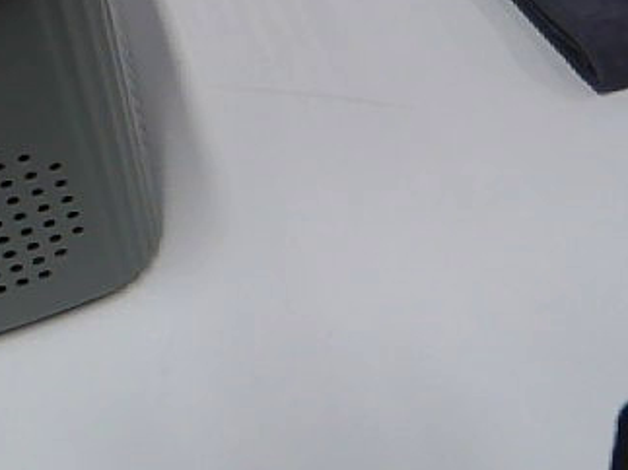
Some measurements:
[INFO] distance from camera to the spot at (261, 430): 39.4 cm.
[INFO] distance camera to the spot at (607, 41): 51.1 cm.
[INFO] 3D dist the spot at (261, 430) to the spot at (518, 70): 25.0 cm.
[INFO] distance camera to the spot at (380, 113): 51.0 cm.
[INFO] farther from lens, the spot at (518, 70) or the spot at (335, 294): The spot at (518, 70).
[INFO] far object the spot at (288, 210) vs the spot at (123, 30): The spot at (123, 30).
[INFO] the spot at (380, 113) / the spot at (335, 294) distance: 12.0 cm.
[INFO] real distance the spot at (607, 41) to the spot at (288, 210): 18.8 cm.
